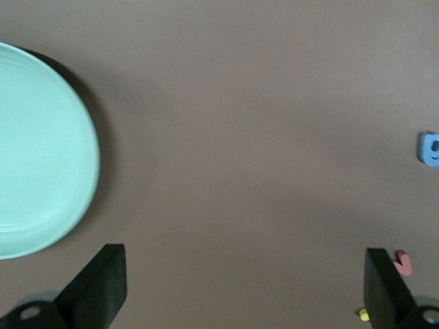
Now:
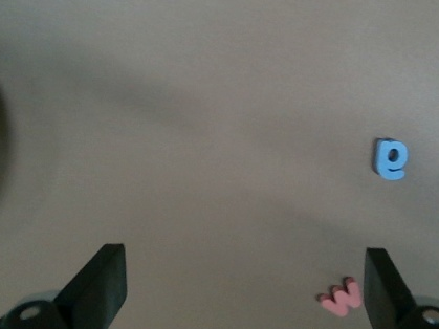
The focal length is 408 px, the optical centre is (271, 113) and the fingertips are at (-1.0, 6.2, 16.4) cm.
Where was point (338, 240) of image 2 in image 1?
[390, 220]
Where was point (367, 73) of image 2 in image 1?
[410, 78]
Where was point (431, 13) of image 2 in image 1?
out of view
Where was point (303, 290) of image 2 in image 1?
[357, 267]
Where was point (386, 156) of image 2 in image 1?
[429, 147]
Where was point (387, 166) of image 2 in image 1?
[431, 155]
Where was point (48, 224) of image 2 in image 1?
[150, 218]
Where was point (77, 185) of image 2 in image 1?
[171, 184]
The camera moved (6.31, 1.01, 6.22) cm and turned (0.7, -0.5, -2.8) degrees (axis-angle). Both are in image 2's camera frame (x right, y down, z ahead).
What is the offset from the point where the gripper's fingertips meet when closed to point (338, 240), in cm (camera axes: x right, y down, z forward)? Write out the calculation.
Same point in image 1: (390, 220)
Lens distortion: small
Without the rotation = (390, 220) rotated by (-0.7, 0.5, 2.8) degrees = (389, 231)
Parallax in x = 389 - 338 = 51 px
Pixels from centre = 389 - 271 = 118 px
Depth = (focal length × move right - pixels from centre × move ahead) / parallax = (408 × 6.31 - 118 × 6.22) / 51 = (2574.48 - 733.96) / 51 = 1840.52 / 51 = 36.1 cm
Right of the camera = (x - centre x) × depth / focal length = (338 - 271) × 36.1 / 408 = 5.9 cm
Down from the camera = (y - centre y) × depth / focal length = (240 - 113) × 36.1 / 408 = 11.2 cm
Offset = (right, down, depth) - fingertips = (5.9, 11.2, 36.1) - (-1.0, 6.2, 16.4) = (6.9, 5.0, 19.7) cm
Between the fingers? no
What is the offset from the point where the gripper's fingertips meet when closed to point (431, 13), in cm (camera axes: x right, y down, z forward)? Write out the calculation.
Same point in image 1: out of view, so can't triangulate
Depth ≈ 32.4 cm
Right of the camera = (x - centre x) × depth / focal length = (431 - 271) × 32.4 / 408 = 12.7 cm
Down from the camera = (y - centre y) × depth / focal length = (13 - 113) × 32.4 / 408 = -7.9 cm
Offset = (right, down, depth) - fingertips = (12.7, -7.9, 32.4) - (-1.0, 6.2, 16.4) = (13.7, -14.1, 16.0) cm
Between the fingers? no
